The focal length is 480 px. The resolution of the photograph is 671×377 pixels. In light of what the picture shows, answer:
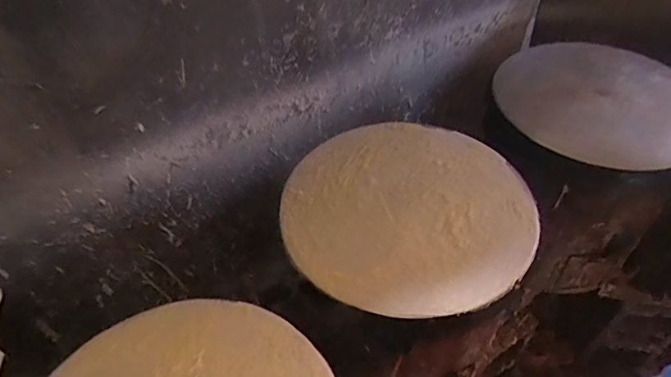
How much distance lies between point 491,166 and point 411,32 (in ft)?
1.198

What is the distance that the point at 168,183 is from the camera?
896mm

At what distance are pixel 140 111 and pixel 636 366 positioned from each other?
4.927ft

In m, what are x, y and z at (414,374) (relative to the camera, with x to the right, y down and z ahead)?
(0.132, 0.310, 0.802)

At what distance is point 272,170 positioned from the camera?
1.024 metres

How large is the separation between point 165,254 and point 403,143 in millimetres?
550

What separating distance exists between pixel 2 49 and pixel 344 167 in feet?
1.672

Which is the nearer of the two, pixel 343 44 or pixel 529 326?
pixel 343 44

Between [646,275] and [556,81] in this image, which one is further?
[646,275]

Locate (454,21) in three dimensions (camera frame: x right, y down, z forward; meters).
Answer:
(0.269, -0.376, 1.084)

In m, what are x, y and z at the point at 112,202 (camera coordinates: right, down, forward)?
(-0.399, 0.026, 0.863)

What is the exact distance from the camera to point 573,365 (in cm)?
148.8

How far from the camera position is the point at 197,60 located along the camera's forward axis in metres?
0.773

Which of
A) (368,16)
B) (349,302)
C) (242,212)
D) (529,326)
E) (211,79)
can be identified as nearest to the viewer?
(349,302)

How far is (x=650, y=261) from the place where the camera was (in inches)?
43.88

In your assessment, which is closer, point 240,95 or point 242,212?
point 240,95

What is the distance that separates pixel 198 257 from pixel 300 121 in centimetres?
38.2

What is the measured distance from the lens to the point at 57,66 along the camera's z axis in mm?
671

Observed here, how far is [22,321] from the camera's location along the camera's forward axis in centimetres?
89.0

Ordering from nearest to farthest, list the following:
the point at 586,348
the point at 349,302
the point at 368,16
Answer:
1. the point at 349,302
2. the point at 368,16
3. the point at 586,348

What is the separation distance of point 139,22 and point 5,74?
0.616ft

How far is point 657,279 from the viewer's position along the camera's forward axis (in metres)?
1.138

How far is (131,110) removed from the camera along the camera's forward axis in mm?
764
